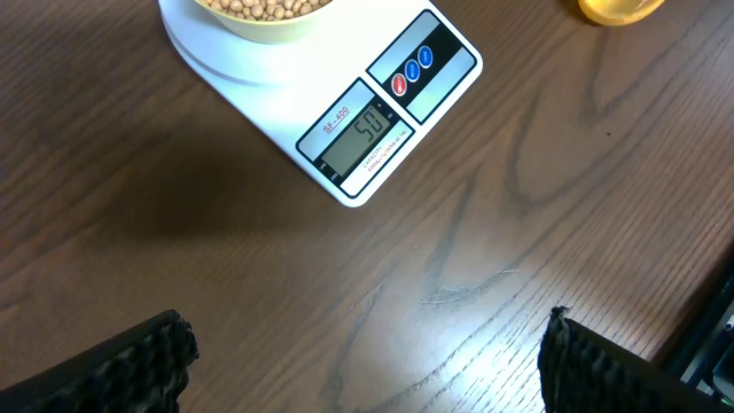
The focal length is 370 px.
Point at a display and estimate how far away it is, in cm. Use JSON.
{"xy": [362, 133], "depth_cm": 26.2}
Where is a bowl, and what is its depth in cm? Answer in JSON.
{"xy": [283, 30], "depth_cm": 21.0}
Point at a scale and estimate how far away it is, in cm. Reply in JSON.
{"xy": [345, 92], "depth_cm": 26.0}
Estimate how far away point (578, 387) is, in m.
0.084
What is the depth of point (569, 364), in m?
0.087
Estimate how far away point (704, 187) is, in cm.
30.0
